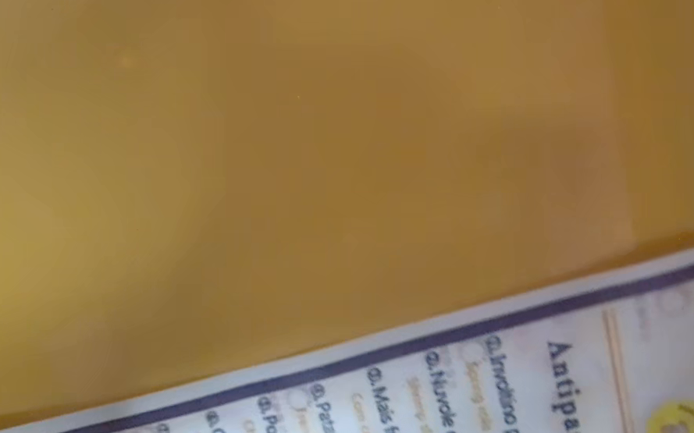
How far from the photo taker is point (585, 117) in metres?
0.10

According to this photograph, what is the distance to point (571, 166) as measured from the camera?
10.1 centimetres

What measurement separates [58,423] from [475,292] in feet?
0.34

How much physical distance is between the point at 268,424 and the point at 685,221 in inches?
3.66

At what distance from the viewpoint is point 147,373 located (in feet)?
0.39

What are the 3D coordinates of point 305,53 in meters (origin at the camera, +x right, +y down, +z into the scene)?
(-0.008, -0.028, 0.103)

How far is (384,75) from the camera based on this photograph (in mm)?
103

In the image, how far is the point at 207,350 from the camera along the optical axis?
0.379 feet

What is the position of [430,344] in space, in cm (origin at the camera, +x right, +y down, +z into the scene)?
(1.8, 2.5, 10.8)

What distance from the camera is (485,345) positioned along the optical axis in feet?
0.35

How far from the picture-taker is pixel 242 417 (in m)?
0.12

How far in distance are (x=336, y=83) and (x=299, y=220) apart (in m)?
0.03

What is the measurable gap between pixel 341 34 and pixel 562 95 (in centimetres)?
4.2

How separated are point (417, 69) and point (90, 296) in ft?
0.27

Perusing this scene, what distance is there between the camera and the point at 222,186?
0.11 m

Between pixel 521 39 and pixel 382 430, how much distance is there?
7.8 cm

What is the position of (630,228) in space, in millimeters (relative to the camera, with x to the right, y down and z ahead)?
(54, 3, 101)

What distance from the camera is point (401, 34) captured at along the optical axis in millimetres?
101
